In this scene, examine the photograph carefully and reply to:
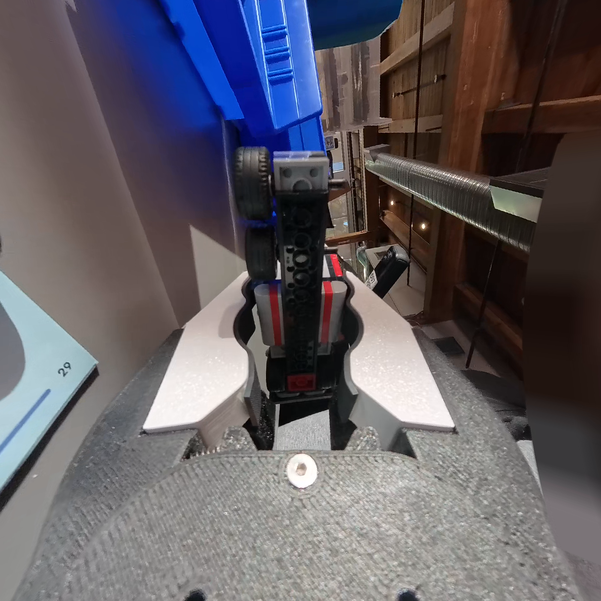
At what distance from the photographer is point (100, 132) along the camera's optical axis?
96 mm

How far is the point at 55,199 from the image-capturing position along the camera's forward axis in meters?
0.074

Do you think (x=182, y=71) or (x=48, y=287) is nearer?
(x=48, y=287)

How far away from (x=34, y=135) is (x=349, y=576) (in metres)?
0.125

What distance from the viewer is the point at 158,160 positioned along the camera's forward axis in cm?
13.2

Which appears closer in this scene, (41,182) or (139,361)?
(41,182)

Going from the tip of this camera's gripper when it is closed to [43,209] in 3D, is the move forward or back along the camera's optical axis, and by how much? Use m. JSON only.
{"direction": "back", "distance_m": 0.082}

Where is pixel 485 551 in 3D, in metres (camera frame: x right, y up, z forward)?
(0.030, -0.040, 0.041)

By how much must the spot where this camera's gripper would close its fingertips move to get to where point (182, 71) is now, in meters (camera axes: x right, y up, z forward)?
(-0.084, 0.146, 0.027)

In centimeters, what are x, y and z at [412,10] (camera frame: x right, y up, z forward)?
(203.9, 529.9, 460.7)

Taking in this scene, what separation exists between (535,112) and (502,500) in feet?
10.629

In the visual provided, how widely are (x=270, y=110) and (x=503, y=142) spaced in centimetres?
425.7

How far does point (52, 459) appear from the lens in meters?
0.064

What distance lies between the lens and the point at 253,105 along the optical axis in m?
0.225

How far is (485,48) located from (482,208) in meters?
1.894

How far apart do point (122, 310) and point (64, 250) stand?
2.6cm

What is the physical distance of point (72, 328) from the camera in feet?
0.241

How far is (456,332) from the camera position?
425.9 cm

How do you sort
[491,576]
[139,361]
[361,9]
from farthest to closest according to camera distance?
[361,9]
[139,361]
[491,576]

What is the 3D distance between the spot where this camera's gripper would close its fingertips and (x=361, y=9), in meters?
0.493

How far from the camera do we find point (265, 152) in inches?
2.97

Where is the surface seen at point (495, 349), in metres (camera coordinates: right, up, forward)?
(2.836, -0.706, 3.659)

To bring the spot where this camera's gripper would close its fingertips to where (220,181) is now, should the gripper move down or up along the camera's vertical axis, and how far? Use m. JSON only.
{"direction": "up", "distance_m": 0.090}

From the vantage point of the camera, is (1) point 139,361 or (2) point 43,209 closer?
(2) point 43,209

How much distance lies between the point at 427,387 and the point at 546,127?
3513mm

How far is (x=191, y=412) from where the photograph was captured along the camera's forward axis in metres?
0.065

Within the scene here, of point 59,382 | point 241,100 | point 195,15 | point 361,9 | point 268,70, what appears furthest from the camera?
point 361,9
